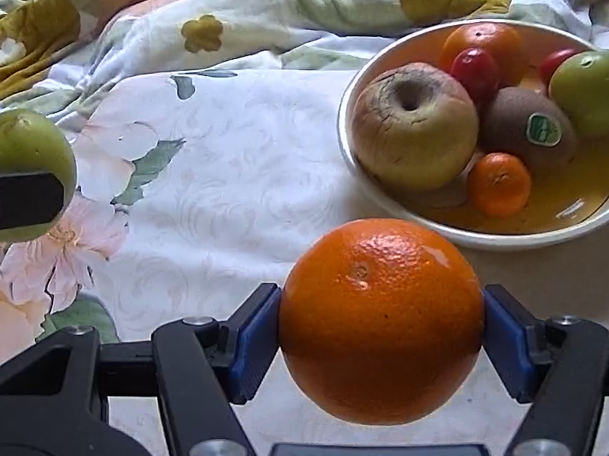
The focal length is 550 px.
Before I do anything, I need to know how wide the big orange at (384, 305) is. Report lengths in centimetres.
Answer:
roughly 4.6 centimetres
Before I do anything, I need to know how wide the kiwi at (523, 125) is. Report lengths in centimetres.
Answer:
roughly 5.7 centimetres
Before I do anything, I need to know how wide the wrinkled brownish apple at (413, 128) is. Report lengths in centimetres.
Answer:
roughly 6.9 centimetres
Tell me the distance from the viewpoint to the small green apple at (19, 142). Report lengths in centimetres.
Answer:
roughly 15.8 centimetres
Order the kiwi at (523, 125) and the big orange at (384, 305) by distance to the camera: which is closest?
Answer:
the big orange
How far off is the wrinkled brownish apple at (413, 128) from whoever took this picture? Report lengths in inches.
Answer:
roughly 11.2 inches
